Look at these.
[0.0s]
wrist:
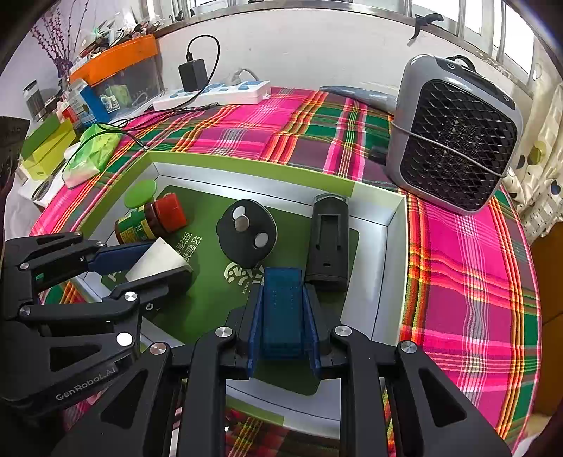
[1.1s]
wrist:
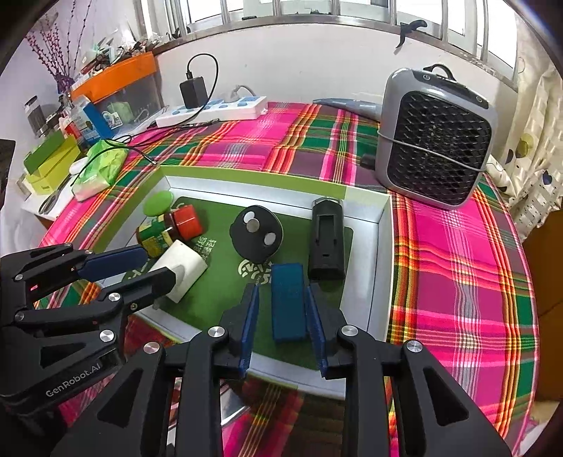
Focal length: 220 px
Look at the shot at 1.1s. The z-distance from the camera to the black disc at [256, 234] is 16.0 centimeters.
